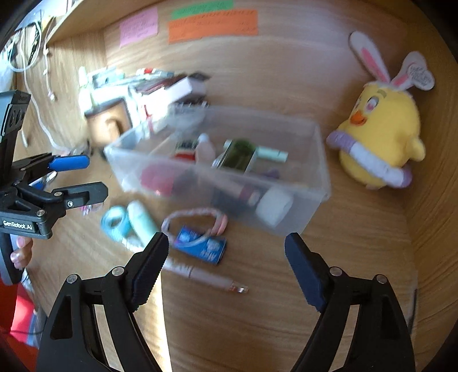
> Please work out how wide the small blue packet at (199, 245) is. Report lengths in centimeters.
2.4 cm.
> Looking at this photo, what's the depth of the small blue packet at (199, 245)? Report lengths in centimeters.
16.8 cm.
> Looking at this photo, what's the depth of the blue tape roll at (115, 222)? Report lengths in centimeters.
19.1 cm.
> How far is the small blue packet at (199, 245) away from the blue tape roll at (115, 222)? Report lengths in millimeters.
118 mm.
